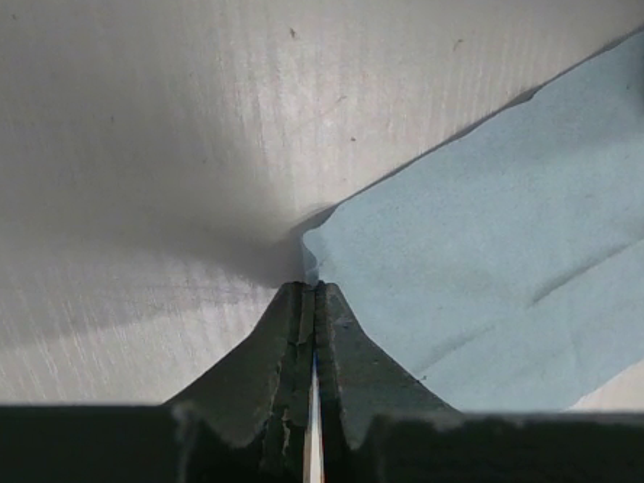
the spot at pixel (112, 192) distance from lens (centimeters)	12.7
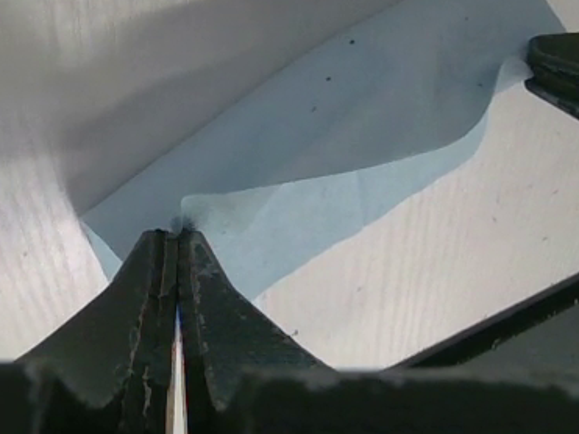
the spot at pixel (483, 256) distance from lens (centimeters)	31.1
